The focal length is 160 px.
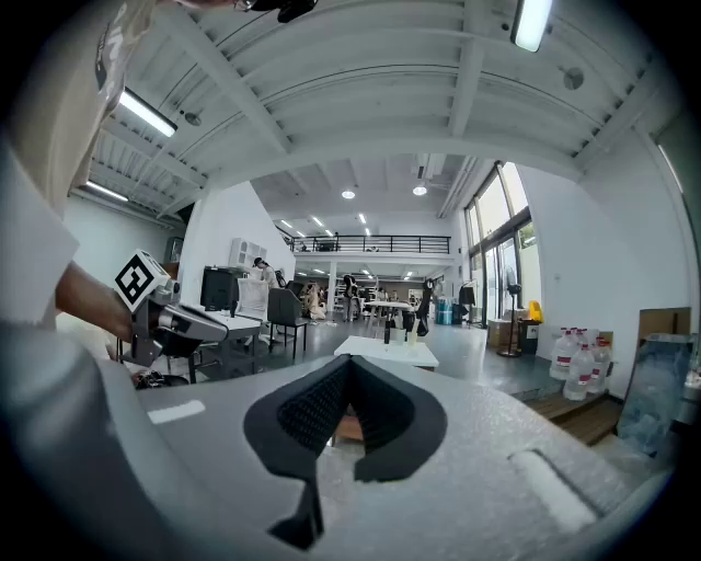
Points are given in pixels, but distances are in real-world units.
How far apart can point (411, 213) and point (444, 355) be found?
6250mm

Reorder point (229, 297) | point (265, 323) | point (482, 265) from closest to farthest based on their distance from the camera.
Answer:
point (265, 323)
point (229, 297)
point (482, 265)

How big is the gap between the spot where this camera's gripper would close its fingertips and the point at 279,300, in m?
1.86

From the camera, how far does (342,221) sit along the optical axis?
705.9 centimetres

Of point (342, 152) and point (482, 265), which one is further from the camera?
point (482, 265)

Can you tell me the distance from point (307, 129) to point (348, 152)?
586 mm

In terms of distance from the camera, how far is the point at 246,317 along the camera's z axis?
1.86m

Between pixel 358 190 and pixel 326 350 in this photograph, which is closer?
pixel 326 350

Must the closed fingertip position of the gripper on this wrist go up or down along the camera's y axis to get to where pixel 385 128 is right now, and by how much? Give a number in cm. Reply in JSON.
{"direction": "up", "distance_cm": 158.7}

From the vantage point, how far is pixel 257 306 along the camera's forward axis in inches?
76.14

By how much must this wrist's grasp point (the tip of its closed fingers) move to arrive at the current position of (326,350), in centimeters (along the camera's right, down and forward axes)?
(-30.3, 102.5, 215.4)

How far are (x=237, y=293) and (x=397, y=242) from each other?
601.4 cm

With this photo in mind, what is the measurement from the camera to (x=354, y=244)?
22.474 feet

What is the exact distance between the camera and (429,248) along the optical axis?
6.49 m

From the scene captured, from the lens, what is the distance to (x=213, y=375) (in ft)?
4.01

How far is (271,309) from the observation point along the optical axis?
180.8 cm

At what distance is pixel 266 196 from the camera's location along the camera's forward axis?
23.620 feet

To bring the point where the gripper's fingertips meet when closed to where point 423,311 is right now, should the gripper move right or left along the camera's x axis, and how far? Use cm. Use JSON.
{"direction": "right", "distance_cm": 105.5}

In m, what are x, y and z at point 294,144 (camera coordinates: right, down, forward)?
(-0.651, -1.577, 1.629)

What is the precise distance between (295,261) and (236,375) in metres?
5.42

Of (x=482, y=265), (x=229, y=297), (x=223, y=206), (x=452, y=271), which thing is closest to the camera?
(x=229, y=297)

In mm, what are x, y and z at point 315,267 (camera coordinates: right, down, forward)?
(-1325, -311, 6680)

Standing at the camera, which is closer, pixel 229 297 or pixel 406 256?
pixel 229 297

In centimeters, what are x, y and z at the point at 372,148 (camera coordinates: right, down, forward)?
(25.9, -134.2, 149.0)

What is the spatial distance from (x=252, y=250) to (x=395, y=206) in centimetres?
575.2

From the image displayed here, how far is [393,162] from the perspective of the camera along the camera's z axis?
4.90m

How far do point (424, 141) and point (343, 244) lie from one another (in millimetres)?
5714
